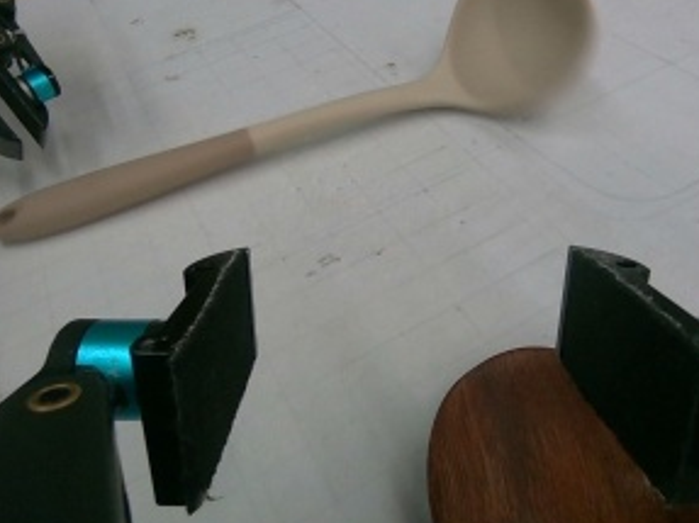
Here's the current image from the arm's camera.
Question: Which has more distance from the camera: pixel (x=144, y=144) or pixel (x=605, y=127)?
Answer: Pixel (x=144, y=144).

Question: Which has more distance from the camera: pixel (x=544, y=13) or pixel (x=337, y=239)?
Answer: Pixel (x=544, y=13).

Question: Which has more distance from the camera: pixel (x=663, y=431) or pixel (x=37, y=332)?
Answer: Pixel (x=37, y=332).

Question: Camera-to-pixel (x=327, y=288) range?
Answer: 20.7 centimeters.

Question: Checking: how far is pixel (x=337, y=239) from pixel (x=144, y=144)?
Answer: 13.7 centimeters.

